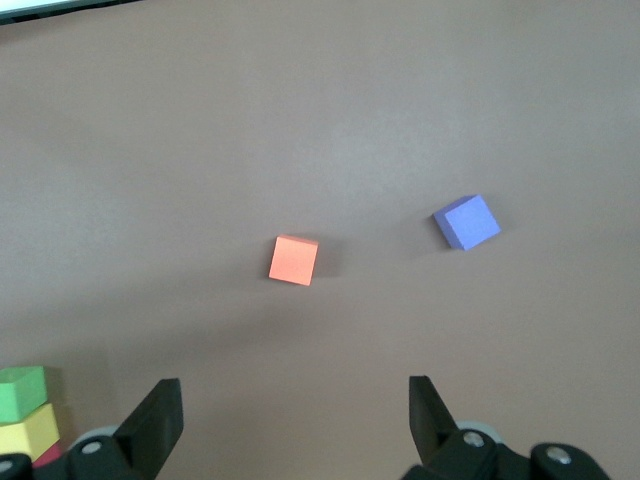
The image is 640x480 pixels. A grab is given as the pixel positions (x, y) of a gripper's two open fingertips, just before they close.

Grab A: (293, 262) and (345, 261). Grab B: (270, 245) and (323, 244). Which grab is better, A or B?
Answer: B

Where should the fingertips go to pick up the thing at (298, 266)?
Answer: [[268, 252], [320, 264]]

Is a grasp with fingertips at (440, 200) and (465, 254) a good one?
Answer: Yes

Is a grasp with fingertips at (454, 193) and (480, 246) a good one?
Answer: Yes

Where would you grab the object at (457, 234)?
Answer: [[439, 240], [487, 203]]

